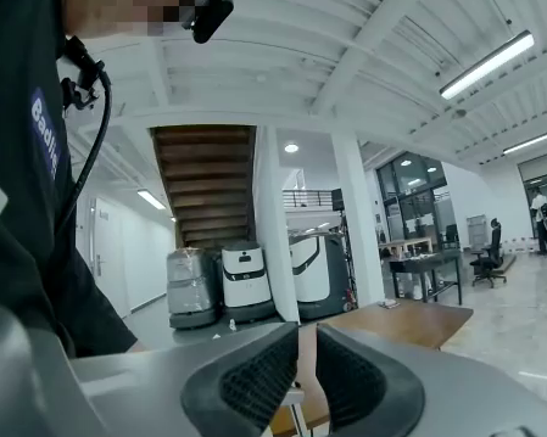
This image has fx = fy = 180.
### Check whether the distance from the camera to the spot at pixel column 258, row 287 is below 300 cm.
Yes.

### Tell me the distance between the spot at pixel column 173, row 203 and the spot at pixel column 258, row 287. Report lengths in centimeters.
About 179 cm.

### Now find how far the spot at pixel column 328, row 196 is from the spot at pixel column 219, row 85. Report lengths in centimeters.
About 717 cm.

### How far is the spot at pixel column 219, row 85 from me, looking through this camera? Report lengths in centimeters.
About 170 cm.

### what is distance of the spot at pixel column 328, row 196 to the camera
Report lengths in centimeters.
About 816 cm.

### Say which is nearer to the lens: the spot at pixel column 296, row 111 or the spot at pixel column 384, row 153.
The spot at pixel column 296, row 111.

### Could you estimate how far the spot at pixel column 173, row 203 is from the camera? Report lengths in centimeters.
About 275 cm.

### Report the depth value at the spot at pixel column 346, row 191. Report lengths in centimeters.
About 203 cm.

